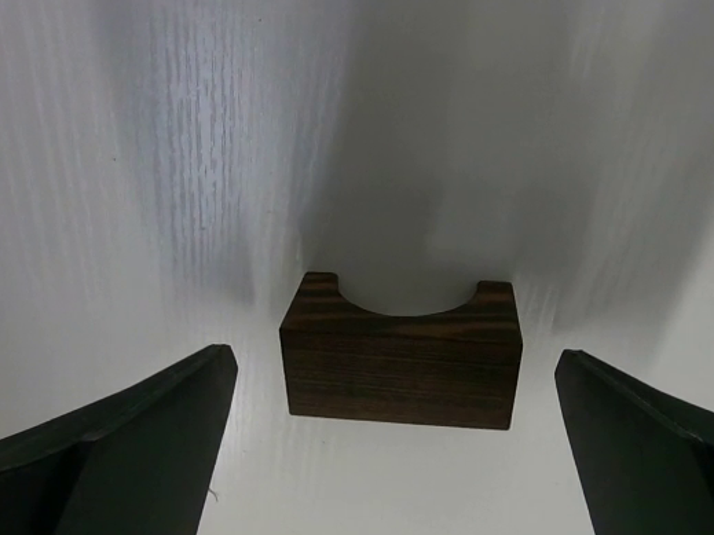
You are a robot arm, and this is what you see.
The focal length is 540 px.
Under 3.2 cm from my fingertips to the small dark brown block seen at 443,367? Yes
